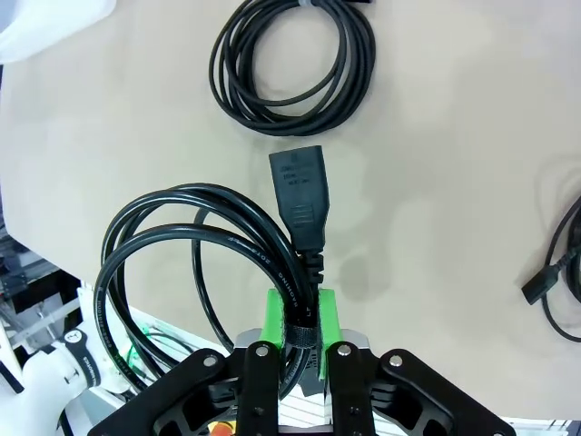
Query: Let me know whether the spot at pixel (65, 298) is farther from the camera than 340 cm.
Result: no
